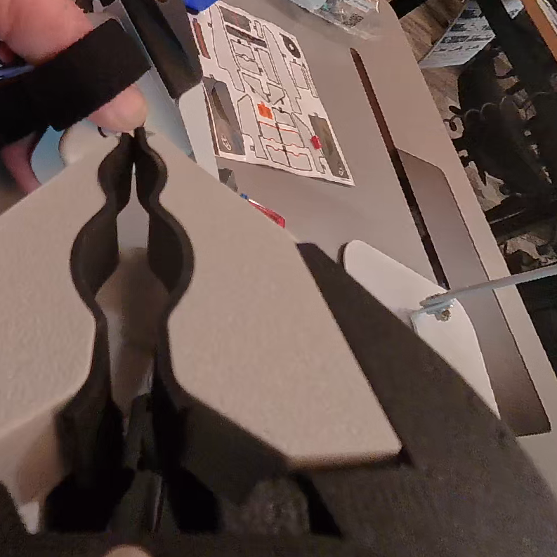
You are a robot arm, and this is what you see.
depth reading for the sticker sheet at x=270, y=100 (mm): 418
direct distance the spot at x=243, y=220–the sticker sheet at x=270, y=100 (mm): 340
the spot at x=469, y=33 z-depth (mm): 2657
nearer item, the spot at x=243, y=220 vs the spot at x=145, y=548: spot at x=145, y=548
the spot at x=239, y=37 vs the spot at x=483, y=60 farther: spot at x=483, y=60
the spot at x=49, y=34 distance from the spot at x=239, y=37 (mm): 293
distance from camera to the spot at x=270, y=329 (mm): 84
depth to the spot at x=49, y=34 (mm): 151
